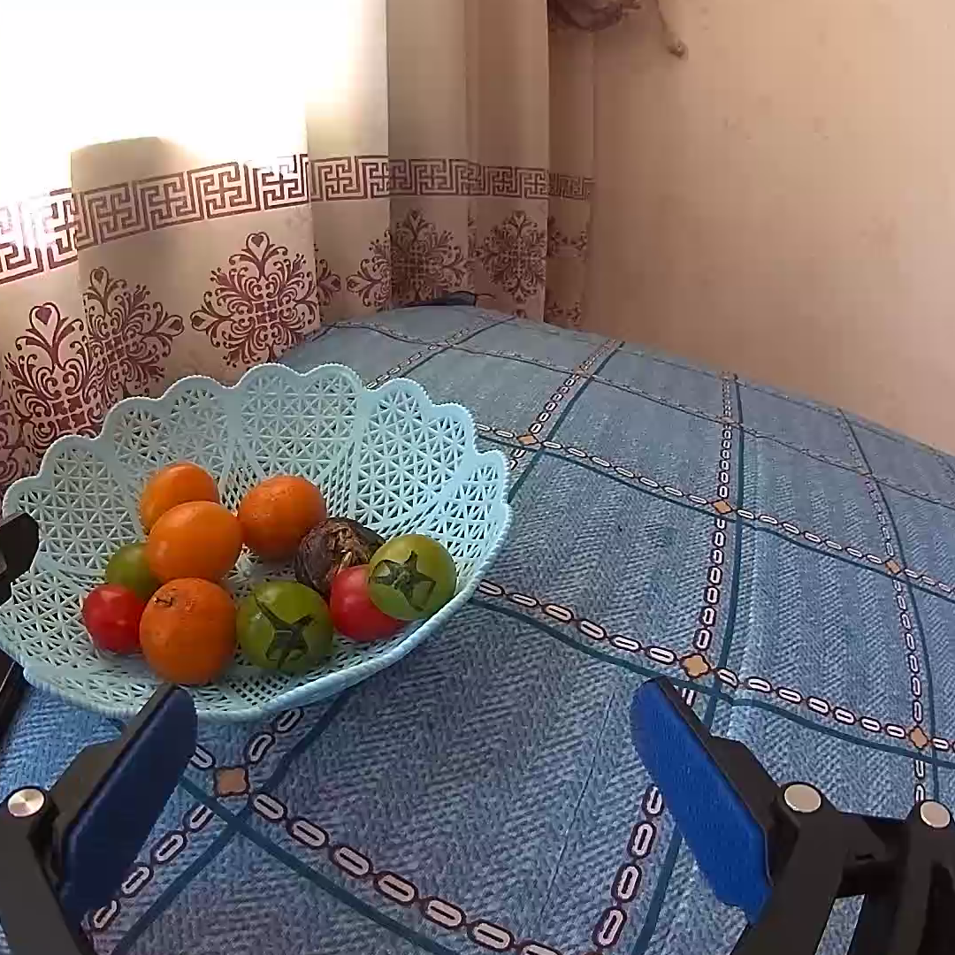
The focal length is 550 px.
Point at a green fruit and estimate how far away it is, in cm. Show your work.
Pixel: (410, 571)
Edge pixels: (370, 577), (455, 577)
Span in the image = 455 - 370 = 85 px
Physical span ~ 2.6 cm
Depth = focal length * physical span / span in the image = 550 * 2.6 / 85 = 16.8 cm
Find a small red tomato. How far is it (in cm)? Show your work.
Pixel: (356, 615)
Edge pixels: (336, 574), (379, 639)
Span in the image = sqrt((379 - 336)**2 + (639 - 574)**2) = 78 px
Physical span ~ 2.6 cm
Depth = focal length * physical span / span in the image = 550 * 2.6 / 78 = 18.3 cm
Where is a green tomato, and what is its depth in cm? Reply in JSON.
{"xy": [131, 571], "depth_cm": 19.9}
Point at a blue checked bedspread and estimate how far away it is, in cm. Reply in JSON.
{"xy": [445, 859], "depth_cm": 14.2}
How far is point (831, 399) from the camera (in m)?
0.845
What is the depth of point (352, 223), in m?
0.503
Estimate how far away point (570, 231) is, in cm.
95.4
